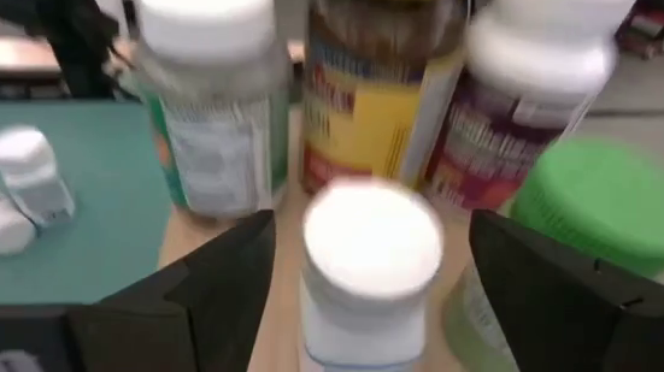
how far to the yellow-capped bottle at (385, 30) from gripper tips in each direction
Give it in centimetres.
0.9 centimeters to the right, 4.8 centimeters up, 6.1 centimeters forward
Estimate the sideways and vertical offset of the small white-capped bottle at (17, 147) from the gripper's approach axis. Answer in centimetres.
27.1 centimeters to the left, 4.9 centimeters down
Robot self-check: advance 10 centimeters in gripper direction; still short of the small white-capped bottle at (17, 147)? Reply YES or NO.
YES
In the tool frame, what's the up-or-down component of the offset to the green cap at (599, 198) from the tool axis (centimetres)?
0.7 centimeters up
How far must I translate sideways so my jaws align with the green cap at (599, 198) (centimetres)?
6.3 centimeters to the right
